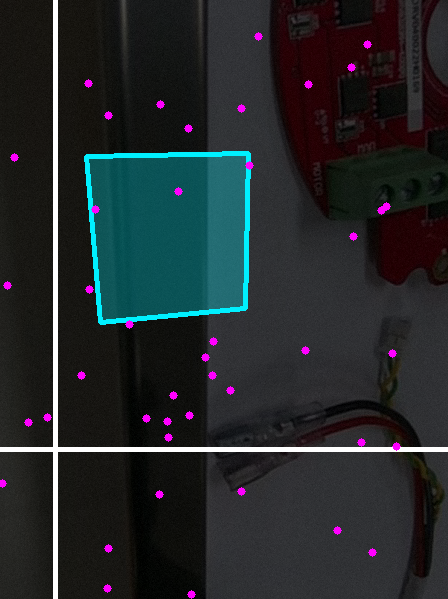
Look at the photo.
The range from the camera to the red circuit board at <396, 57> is 0.133 m.
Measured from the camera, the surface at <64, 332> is 0.117 m away.
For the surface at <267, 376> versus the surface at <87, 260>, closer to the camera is the surface at <87, 260>.
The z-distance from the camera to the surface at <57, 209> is 0.110 m.
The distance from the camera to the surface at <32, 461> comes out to 0.122 m.
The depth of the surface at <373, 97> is 0.134 m.
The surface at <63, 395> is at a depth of 0.121 m.
